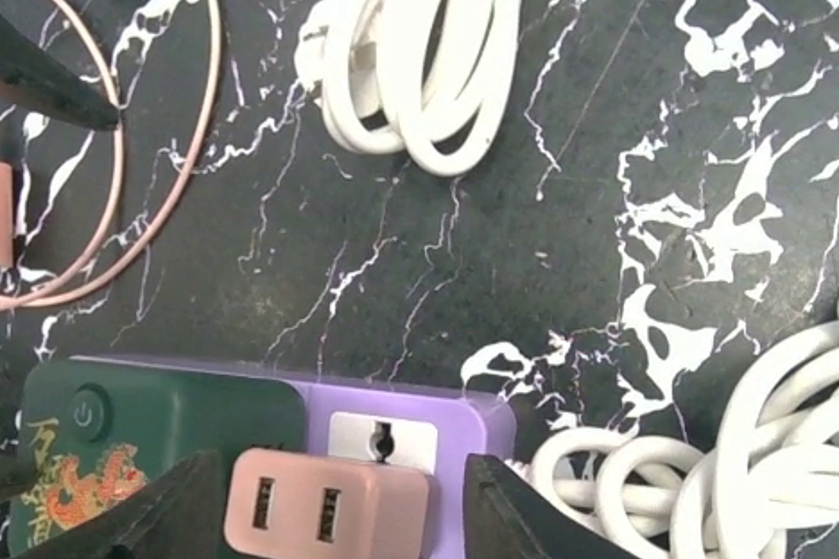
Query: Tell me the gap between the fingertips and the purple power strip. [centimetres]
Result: about 7.3 centimetres
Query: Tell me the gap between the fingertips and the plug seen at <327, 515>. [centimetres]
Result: about 3.4 centimetres
